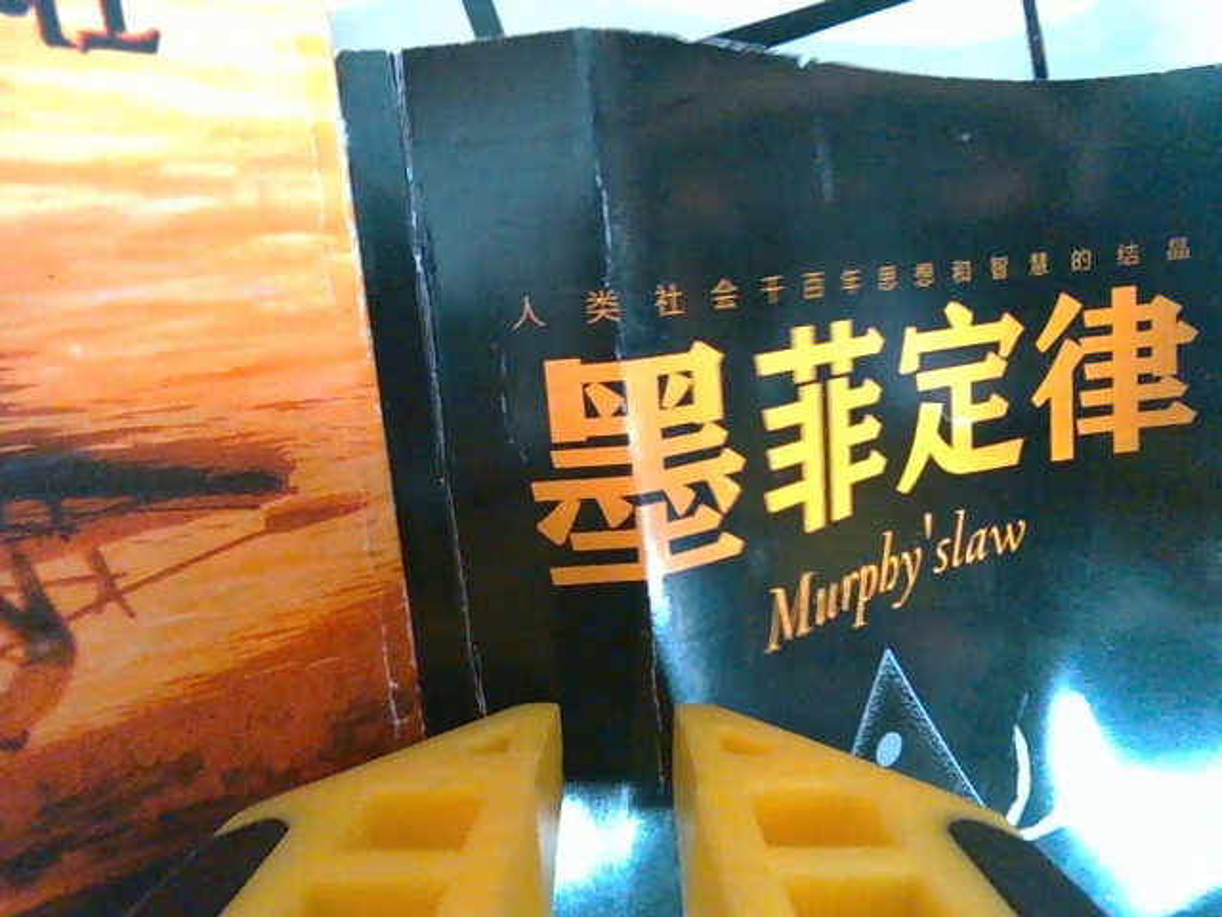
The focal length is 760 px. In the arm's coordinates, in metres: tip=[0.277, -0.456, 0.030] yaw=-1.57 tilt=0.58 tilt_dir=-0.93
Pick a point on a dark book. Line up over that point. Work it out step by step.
Dark book: pixel (860, 383)
Spot straight below the gripper: (618, 738)
Gap right in the image ≈ 0.038 m
Gap up in the image ≈ 0.043 m
Image right, in the arm's axes = (cos(yaw), sin(yaw)) = (cos(-1.57), sin(-1.57)) = (0.001, -1.000)
Image up, in the arm's axes = (-sin(yaw), cos(yaw)) = (1.000, 0.001)
Move = gap right × image right + gap up × image up = 0.038 × (0.001, -1.000) + 0.043 × (1.000, 0.001) = (0.043, -0.038) m
Target = tip + move = (0.277, -0.456) + (0.043, -0.038) = (0.320, -0.494) m
Length of the move = √(0.043² + (-0.038)²) = 0.057 m
Already lined up (within 0.02 m)? 0.057 ≥ 0.02, so no
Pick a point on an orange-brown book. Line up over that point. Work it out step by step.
Orange-brown book: pixel (172, 421)
Spot straight below the gripper: (618, 738)
Gap right in the image ≈ -0.046 m
Gap up in the image ≈ 0.041 m
Image right, in the arm's axes = (cos(yaw), sin(yaw)) = (cos(-1.57), sin(-1.57)) = (0.001, -1.000)
Image up, in the arm's axes = (-sin(yaw), cos(yaw)) = (1.000, 0.001)
Move = gap right × image right + gap up × image up = -0.046 × (0.001, -1.000) + 0.041 × (1.000, 0.001) = (0.041, 0.046) m
Target = tip + move = (0.277, -0.456) + (0.041, 0.046) = (0.318, -0.410) m
Length of the move = √(0.041² + 0.046²) = 0.062 m
Already lined up (within 0.02 m)? 0.062 ≥ 0.02, so no
